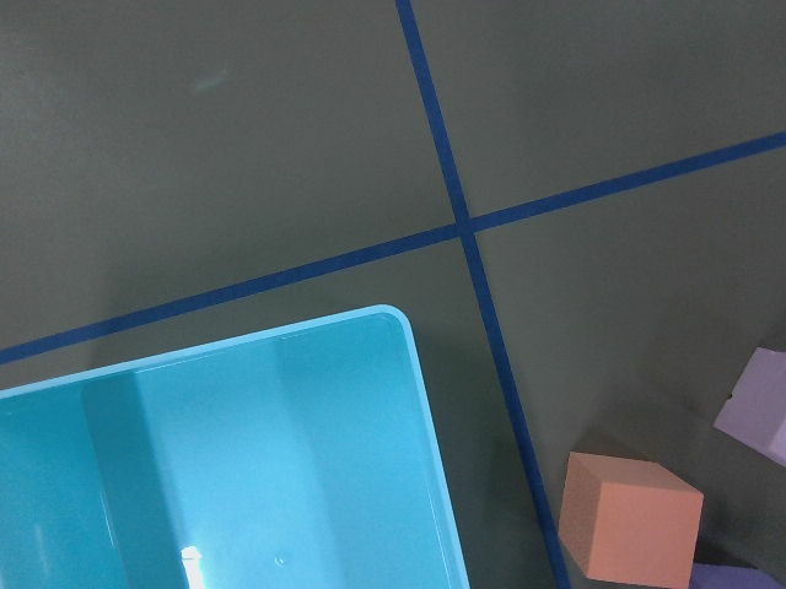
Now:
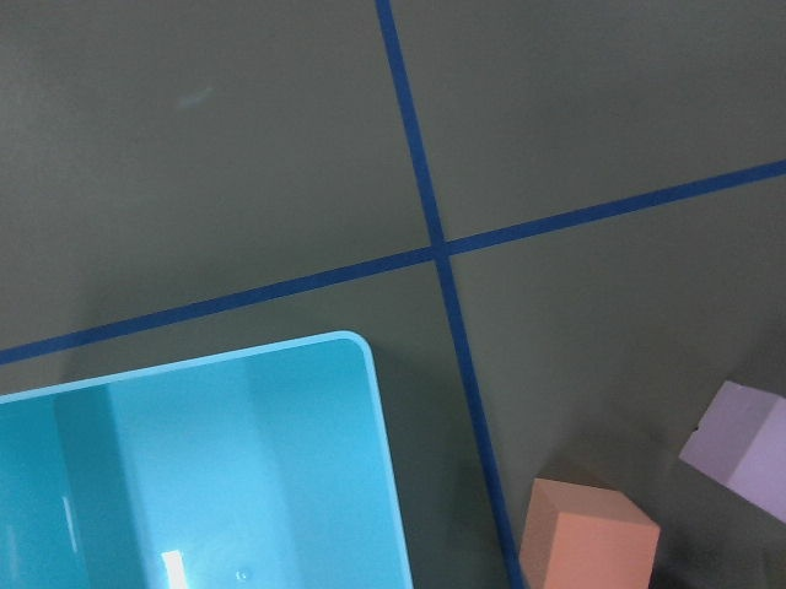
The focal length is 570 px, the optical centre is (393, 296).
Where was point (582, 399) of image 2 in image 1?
[615, 371]
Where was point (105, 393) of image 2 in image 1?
[133, 378]
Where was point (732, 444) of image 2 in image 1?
[770, 409]
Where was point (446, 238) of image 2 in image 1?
[471, 215]
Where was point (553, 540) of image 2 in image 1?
[595, 511]
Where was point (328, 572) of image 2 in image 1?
[365, 554]
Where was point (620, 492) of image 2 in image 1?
[657, 463]
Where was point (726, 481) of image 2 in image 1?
[765, 447]
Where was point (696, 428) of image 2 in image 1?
[731, 396]
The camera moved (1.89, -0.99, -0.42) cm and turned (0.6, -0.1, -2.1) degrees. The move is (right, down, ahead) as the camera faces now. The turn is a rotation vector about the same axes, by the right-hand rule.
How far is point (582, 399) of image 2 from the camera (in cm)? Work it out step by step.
Match in image 1: (615, 371)
Lens distortion: small
With the camera's turn undone = (615, 371) rotated by (-0.6, 0.1, 2.1) degrees = (613, 385)
Shift in x = 613 − 582 = 31 px
Pixels from centre = 613 − 393 = 220 px
Depth = (focal length × move right − pixels from centre × move ahead) ÷ shift = (570 × 1.89 − 220 × (-0.42)) ÷ 31 = (1077.3 − (-92.4)) ÷ 31 = 1169.7 ÷ 31 = 37.7 cm
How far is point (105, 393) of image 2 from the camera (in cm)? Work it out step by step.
Match in image 1: (133, 378)
Lens distortion: small
With the camera's turn undone = (133, 378) rotated by (-0.6, 0.1, 2.1) degrees = (131, 374)
Shift in x = 131 − 105 = 26 px
Pixels from centre = 131 − 393 = -262 px
Depth = (focal length × move right − pixels from centre × move ahead) ÷ shift = (570 × 1.89 − (-262) × (-0.42)) ÷ 26 = (1077.3 − 110.04) ÷ 26 = 967.26 ÷ 26 = 37.2 cm
